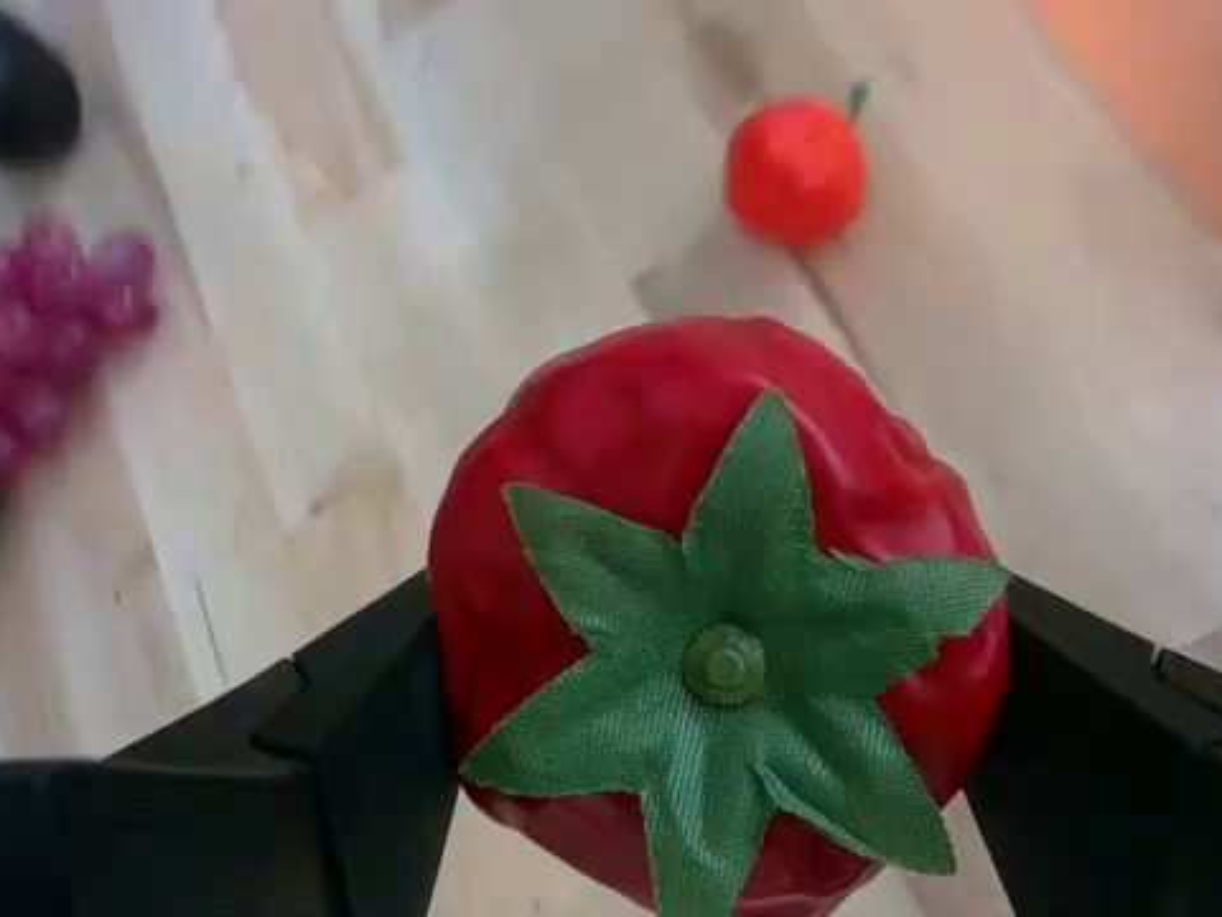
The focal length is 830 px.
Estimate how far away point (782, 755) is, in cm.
7.4
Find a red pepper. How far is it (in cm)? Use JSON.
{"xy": [716, 599], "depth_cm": 7.5}
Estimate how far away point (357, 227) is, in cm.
27.5
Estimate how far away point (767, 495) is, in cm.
7.4
